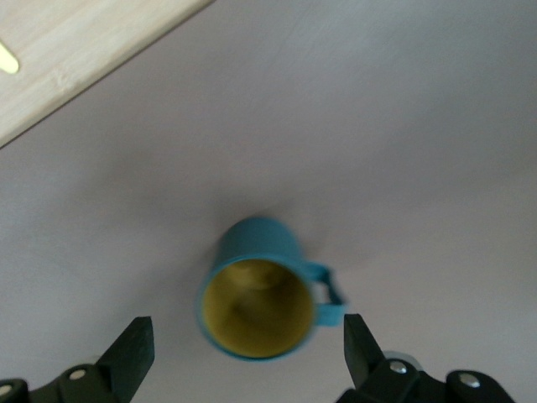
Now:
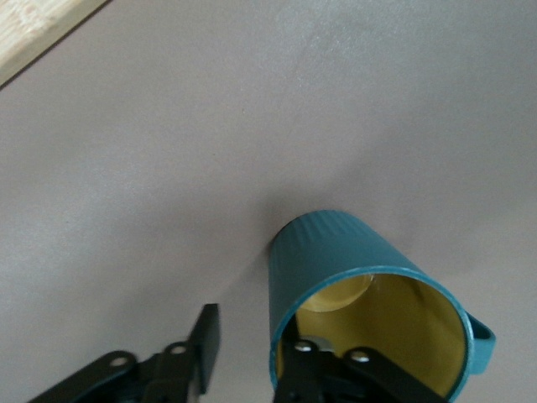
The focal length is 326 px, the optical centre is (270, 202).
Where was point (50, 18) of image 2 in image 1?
[76, 83]
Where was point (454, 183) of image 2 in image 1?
[355, 202]
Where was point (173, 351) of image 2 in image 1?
on the gripper
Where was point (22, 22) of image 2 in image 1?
[58, 84]
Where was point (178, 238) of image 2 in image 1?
[156, 231]
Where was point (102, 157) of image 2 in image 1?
[106, 172]
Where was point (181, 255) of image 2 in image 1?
[158, 243]
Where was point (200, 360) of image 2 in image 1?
on the gripper
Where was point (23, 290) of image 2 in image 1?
[45, 262]
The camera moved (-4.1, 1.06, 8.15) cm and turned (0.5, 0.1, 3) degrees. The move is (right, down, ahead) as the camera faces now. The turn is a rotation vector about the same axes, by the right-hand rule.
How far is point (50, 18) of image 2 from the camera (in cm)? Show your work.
Same point in image 1: (76, 83)
Lens distortion: small
With the camera's turn undone = (76, 83) rotated by (-0.5, -0.1, -3) degrees = (70, 96)
Disparity in y = 96 - 18 = 78 px
Pixels from centre = 96 - 202 = -106 px
Depth = (focal length * move down - pixels from centre * move ahead) / disparity = (326 * 1.06 - (-106) * 8.15) / 78 = (345.56 - (-863.9)) / 78 = 1209.46 / 78 = 15.5 cm
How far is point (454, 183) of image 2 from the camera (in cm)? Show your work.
Same point in image 1: (355, 202)
Lens distortion: small
With the camera's turn undone = (355, 202) rotated by (-0.5, -0.1, -3) degrees = (354, 200)
Disparity in x = 354 - 454 = -100 px
Pixels from centre = 354 - 270 = 84 px
Depth = (focal length * move right - pixels from centre * move ahead) / disparity = (326 * (-4.1) - 84 * 8.15) / (-100) = (-1336.6 - 684.6) / (-100) = -2021.2 / (-100) = 20.2 cm
